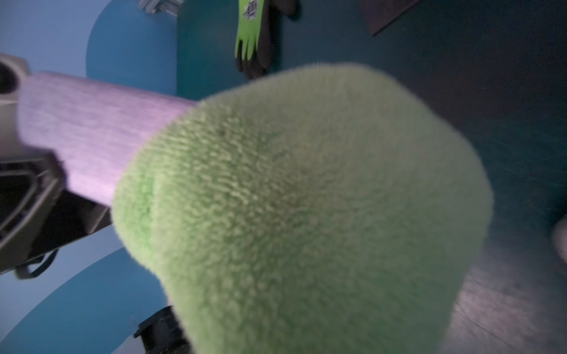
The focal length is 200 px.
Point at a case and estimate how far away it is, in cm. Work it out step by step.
Location: (91, 128)
Edge pixels: (86, 198), (111, 84)
Size in pixels = √((111 - 86)² + (198 - 84)²) = 117 px
Physical size ≈ 4.8 cm
Depth = focal length × physical size / size in pixels = 200 × 4.8 / 117 = 8.2 cm
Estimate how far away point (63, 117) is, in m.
0.087
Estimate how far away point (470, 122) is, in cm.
19.2
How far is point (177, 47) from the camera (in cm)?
65.8
